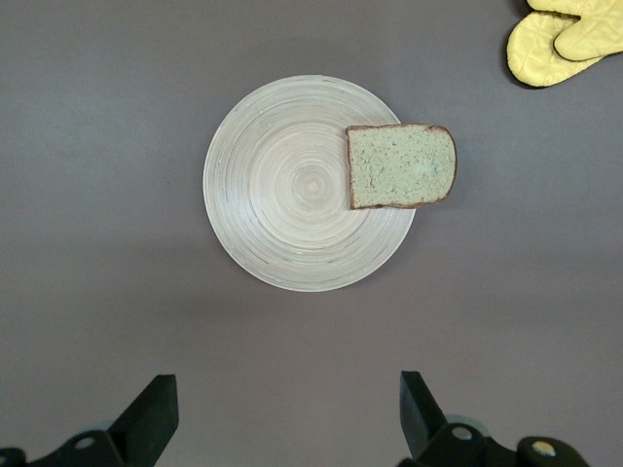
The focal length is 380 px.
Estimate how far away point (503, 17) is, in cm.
51.5
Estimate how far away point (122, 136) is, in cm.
56.1
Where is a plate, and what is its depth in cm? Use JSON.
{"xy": [292, 194], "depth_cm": 55.8}
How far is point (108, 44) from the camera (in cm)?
54.1
